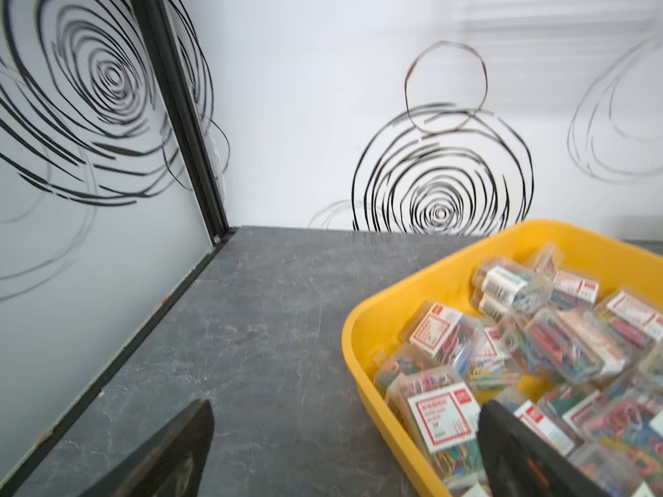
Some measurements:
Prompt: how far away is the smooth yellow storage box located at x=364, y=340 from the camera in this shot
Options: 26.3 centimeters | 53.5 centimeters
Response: 26.3 centimeters

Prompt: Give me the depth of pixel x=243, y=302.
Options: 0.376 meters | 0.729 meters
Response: 0.376 meters

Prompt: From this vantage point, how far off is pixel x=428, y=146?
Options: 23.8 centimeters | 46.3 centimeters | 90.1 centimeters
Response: 46.3 centimeters

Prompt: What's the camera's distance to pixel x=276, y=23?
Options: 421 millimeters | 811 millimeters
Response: 421 millimeters

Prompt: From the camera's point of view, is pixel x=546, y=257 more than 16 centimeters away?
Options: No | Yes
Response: Yes

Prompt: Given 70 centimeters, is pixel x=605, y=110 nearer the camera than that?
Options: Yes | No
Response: Yes

